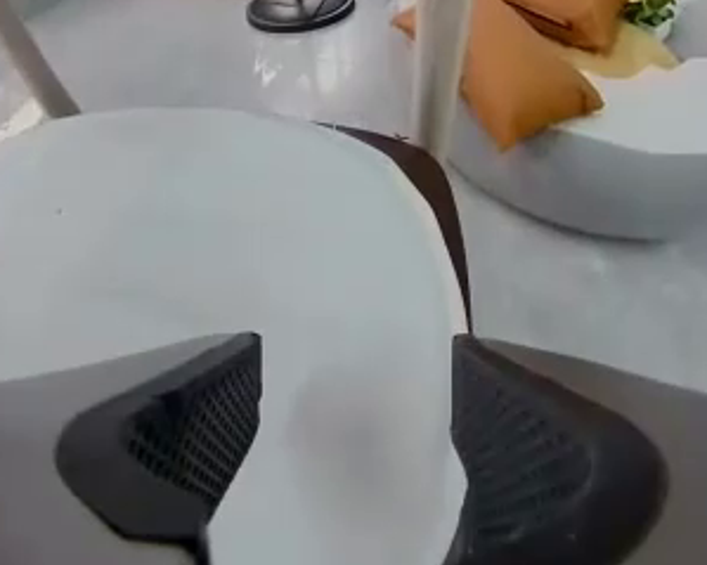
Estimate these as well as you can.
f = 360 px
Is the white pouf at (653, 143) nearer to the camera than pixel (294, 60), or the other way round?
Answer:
Going with the white pouf at (653, 143).
